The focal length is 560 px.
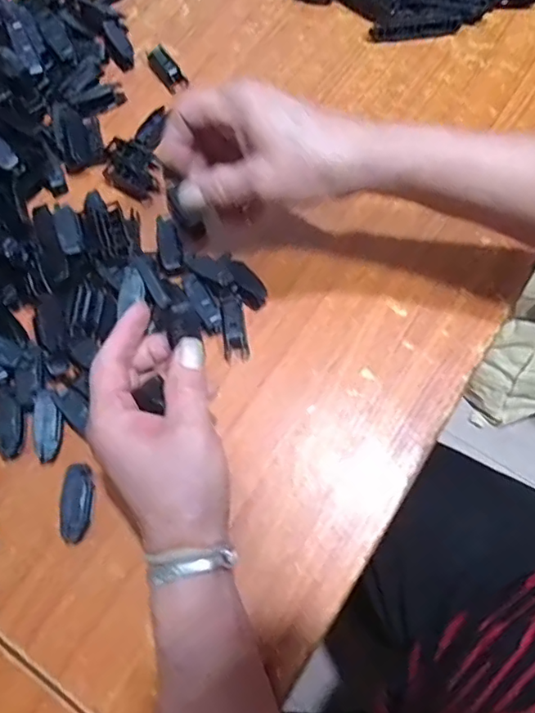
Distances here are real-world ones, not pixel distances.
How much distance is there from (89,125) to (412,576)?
46.8 centimetres

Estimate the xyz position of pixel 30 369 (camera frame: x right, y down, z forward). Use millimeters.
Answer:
(-171, 9, 402)

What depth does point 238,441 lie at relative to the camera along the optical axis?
39.3 cm

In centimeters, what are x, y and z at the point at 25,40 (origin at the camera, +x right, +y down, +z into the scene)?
(-20.4, -26.7, 47.0)

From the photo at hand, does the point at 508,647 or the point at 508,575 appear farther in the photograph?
the point at 508,575

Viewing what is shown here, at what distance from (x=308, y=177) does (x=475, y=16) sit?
1.046 feet

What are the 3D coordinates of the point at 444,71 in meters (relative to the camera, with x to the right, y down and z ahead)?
(0.157, -0.253, 0.494)

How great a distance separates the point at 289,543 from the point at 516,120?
0.392 metres

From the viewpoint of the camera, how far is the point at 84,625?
13.81 inches

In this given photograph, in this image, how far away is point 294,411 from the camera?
0.397 metres

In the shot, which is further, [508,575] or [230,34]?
[230,34]

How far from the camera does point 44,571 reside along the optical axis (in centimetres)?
36.6

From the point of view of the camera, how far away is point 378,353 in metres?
0.407

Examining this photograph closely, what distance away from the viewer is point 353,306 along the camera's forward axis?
422 mm

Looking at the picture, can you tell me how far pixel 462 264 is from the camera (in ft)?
1.401

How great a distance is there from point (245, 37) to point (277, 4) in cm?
5.0

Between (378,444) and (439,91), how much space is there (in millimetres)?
319

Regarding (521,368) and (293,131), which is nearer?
(293,131)

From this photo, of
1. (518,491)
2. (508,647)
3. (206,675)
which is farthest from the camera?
(518,491)

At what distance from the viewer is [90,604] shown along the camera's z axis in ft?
1.168

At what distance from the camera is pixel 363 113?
48.1cm

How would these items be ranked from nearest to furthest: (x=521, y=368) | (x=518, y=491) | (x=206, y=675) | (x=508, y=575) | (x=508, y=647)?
(x=206, y=675) → (x=508, y=647) → (x=508, y=575) → (x=518, y=491) → (x=521, y=368)

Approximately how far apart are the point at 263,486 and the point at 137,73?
1.276 feet
